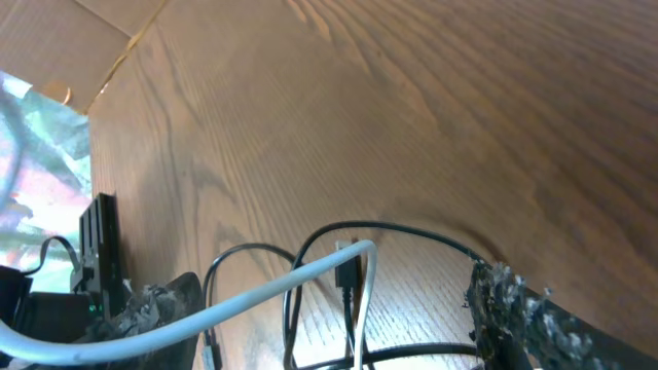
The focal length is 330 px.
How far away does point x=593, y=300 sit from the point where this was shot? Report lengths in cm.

16.3 centimetres.

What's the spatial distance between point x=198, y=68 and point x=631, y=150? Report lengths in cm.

48.9 centimetres.

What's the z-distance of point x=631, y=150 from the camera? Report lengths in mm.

174 millimetres.

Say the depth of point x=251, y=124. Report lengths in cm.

36.7 centimetres.

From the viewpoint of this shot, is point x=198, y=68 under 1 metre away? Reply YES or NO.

YES.

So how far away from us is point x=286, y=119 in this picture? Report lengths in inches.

13.2 inches.

